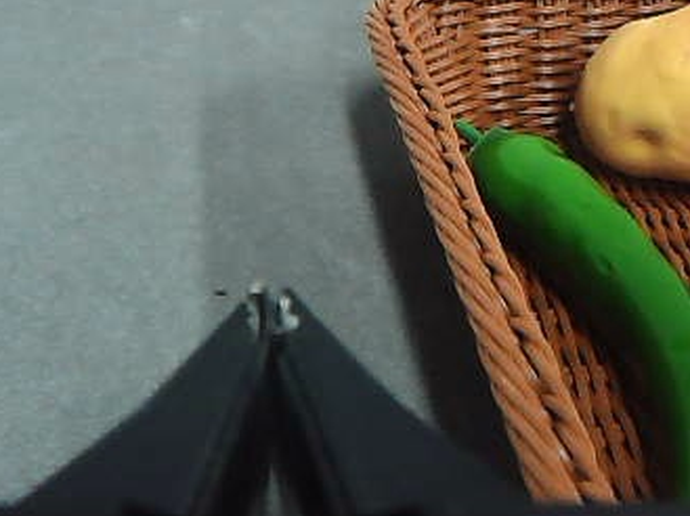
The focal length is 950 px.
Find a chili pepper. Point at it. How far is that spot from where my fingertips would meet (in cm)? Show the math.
Where the fingertips would meet: at (271, 321), depth ≈ 13.3 cm
Chili pepper: at (579, 238), depth ≈ 27.0 cm
Forward = object depth − fingertip depth = 27.0 − 13.3 = 13.7 cm
Right of the fingertips ≈ 8.7 cm
Down from the fingertips ≈ 0.4 cm
Total distance = √(forward² + right² + down²) = √(13.7² + 8.7² + 0.4²) = 16.2 cm
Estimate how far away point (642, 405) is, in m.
0.248
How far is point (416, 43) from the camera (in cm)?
34.2
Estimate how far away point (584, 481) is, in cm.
18.1
